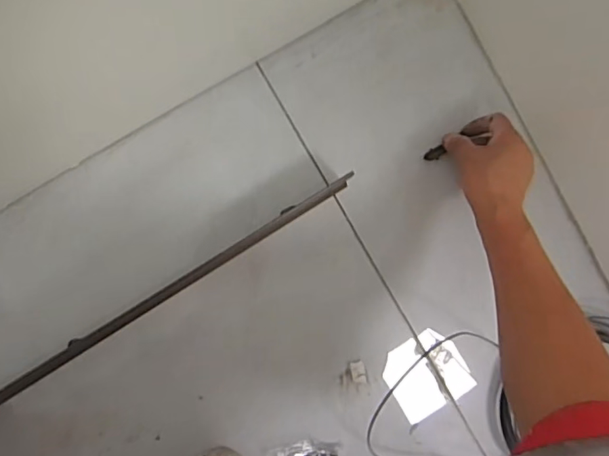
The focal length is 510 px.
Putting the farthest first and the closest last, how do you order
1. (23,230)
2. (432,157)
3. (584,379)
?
(432,157) > (23,230) > (584,379)

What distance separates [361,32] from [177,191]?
0.28m

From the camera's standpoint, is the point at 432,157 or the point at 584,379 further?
the point at 432,157

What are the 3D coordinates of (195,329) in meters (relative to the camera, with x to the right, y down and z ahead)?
(-0.124, 0.115, 0.579)

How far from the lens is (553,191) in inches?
25.48

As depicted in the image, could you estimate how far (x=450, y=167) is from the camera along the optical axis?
1.983ft

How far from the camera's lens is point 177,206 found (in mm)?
566

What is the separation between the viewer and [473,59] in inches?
24.14

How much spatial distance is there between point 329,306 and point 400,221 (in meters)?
0.13

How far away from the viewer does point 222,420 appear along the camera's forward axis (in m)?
0.58

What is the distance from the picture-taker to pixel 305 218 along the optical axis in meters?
0.59

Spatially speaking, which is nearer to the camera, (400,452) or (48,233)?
(48,233)

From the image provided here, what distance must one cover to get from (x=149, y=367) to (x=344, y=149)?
331 mm

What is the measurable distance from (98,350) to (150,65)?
0.31 meters

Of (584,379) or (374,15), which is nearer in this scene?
(584,379)

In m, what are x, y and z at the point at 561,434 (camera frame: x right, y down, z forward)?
(0.172, 0.138, 0.340)

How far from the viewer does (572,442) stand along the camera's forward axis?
33.4 centimetres

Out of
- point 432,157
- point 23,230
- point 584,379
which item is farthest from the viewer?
point 432,157

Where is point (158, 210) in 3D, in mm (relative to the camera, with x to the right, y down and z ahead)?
(-159, -19, 561)

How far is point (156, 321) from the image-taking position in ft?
1.86

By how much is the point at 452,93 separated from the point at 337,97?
0.14 m

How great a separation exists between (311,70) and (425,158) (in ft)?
0.55

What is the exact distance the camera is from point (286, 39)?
57.8 cm
